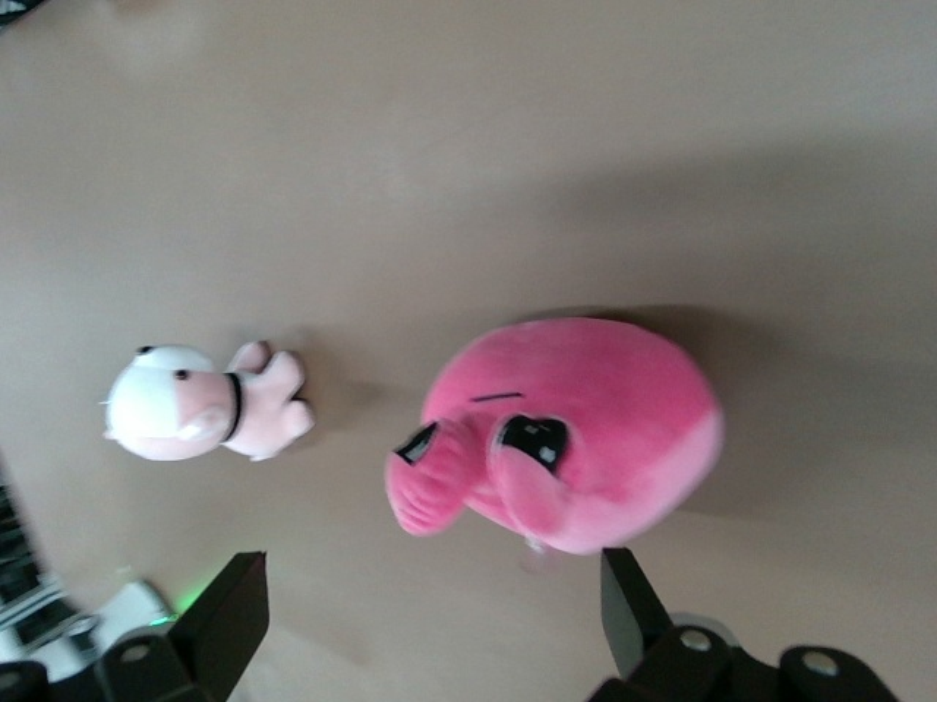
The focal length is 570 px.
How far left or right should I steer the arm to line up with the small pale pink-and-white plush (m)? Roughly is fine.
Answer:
About 0.24m left, I think.
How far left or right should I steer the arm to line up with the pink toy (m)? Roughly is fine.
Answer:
About 0.07m right, I think.
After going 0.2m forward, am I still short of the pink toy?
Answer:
no
